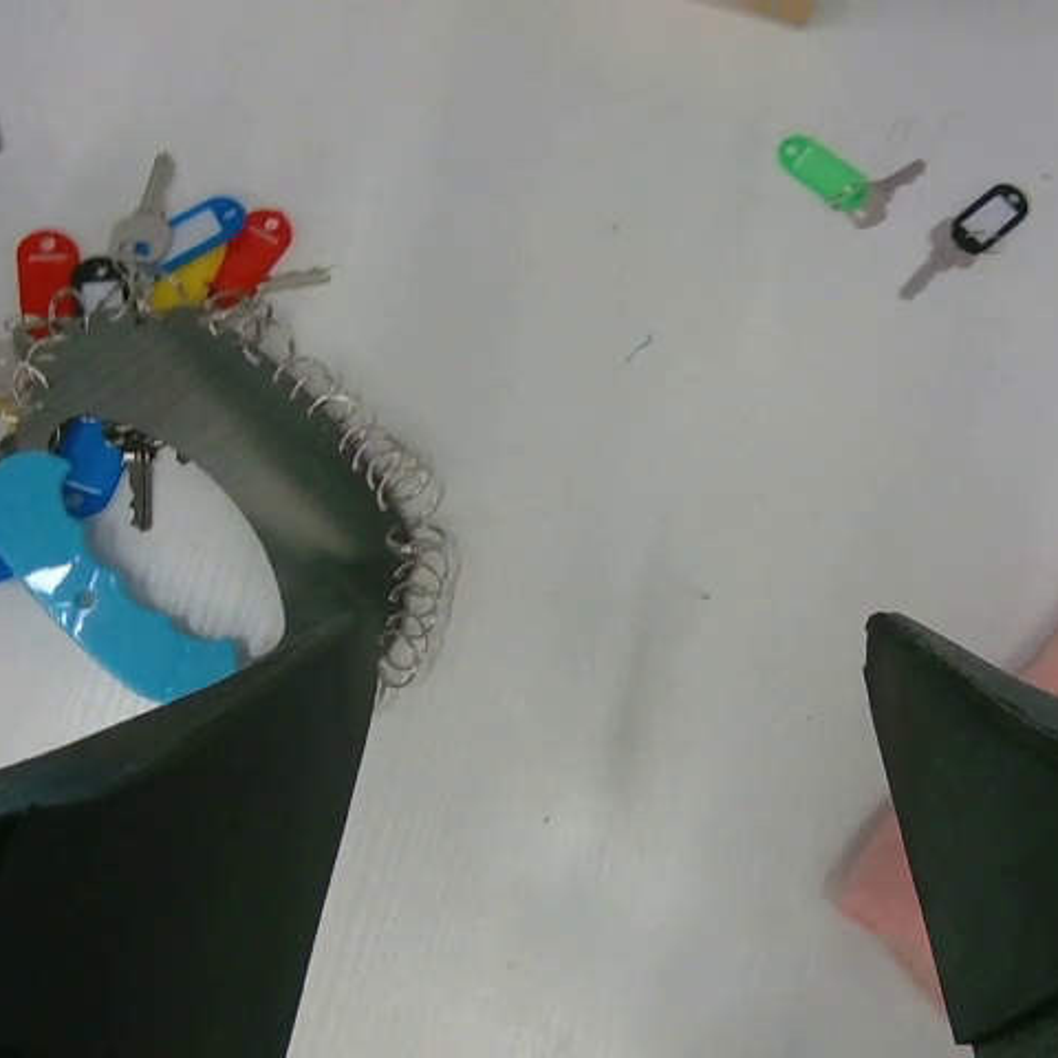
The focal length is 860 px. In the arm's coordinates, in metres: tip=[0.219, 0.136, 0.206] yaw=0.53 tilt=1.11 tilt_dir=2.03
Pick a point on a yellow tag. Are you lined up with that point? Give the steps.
Yellow tag: pixel (186, 285)
Where the gripper would land if lowered vertically: (553, 679)
Gap right in the image ≈ -0.152 m
Gap up in the image ≈ 0.156 m
Image right, in the arm's axes = (cos(yaw), sin(yaw)) = (cos(0.53), sin(0.53)) = (0.863, 0.506)
Image up, in the arm's axes = (-sin(yaw), cos(yaw)) = (-0.506, 0.863)
Move = gap right · image right + gap up · image up = -0.152 · (0.863, 0.506) + 0.156 · (-0.506, 0.863) = (-0.210, 0.058) m
New position = tip + move = (0.219, 0.136) + (-0.210, 0.058) = (0.009, 0.194) m
Distance to move = √((-0.210)² + 0.058²) = 0.218 m
Lined up (within 0.02 m)? 0.218 ≥ 0.02, so no
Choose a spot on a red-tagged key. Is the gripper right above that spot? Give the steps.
Red-tagged key: pixel (265, 236)
Where the gripper would land if lowered vertically: (553, 679)
Gap right in the image ≈ -0.123 m
Gap up in the image ≈ 0.181 m
Image right, in the arm's axes = (cos(yaw), sin(yaw)) = (cos(0.53), sin(0.53)) = (0.863, 0.506)
Image up, in the arm's axes = (-sin(yaw), cos(yaw)) = (-0.506, 0.863)
Move = gap right · image right + gap up · image up = -0.123 · (0.863, 0.506) + 0.181 · (-0.506, 0.863) = (-0.198, 0.094) m
New position = tip + move = (0.219, 0.136) + (-0.198, 0.094) = (0.021, 0.230) m
Distance to move = √((-0.198)² + 0.094²) = 0.219 m
Lined up (within 0.02 m)? 0.219 ≥ 0.02, so no
